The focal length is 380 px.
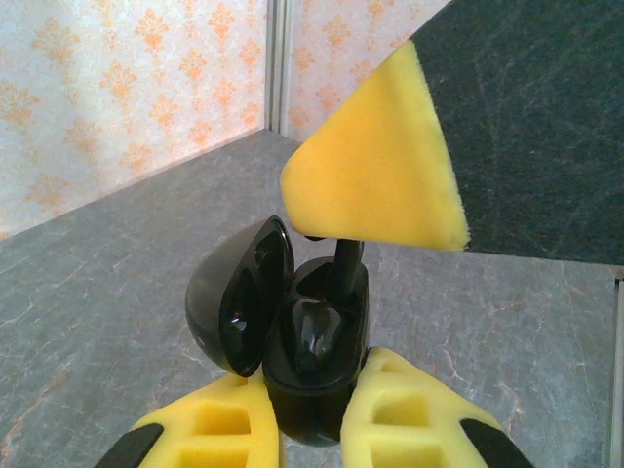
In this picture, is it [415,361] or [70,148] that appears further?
[70,148]

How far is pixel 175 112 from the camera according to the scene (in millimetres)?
670

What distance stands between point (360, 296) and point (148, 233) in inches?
20.20

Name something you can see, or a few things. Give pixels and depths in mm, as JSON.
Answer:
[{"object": "open black case", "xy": [312, 341], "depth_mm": 72}]

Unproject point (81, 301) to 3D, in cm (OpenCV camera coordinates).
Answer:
(-26.1, 7.7, 44.0)

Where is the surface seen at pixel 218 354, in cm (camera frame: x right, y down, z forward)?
(-1.6, 2.2, 7.0)

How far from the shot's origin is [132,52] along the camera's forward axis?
22.21 inches

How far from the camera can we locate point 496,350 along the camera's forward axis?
0.44 m

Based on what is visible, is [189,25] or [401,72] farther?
[189,25]

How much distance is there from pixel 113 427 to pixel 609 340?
563 mm

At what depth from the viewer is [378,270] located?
0.53 metres

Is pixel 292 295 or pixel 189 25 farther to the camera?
pixel 189 25

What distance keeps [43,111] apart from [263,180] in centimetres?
33.5

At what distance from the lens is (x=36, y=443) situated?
1.056 ft

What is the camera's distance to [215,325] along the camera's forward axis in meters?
0.07

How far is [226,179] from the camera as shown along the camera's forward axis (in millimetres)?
679

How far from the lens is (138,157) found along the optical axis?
646 mm

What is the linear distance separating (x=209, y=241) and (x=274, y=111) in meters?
0.43
